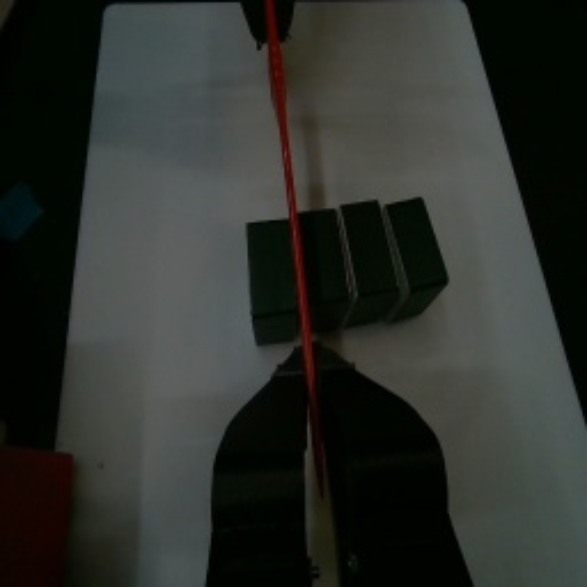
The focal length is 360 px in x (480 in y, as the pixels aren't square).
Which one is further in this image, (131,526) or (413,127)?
(413,127)

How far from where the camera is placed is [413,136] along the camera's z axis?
19.5cm

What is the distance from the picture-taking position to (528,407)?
151 millimetres

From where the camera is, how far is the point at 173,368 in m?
0.155

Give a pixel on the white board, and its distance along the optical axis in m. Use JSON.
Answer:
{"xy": [161, 230], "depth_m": 0.175}

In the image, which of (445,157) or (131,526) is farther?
(445,157)

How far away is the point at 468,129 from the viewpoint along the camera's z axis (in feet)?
0.646

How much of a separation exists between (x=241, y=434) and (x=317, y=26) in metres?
0.204

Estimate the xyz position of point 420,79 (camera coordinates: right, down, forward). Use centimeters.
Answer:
(7.4, -9.6, 20.8)

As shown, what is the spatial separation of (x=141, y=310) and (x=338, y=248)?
9.3cm

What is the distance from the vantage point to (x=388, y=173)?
18.7 centimetres

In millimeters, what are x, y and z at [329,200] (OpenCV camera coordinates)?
(17, -36, 180)

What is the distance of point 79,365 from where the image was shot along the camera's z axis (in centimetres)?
15.4

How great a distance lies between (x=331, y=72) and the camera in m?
0.207

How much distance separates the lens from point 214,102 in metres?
0.199

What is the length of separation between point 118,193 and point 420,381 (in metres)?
0.163
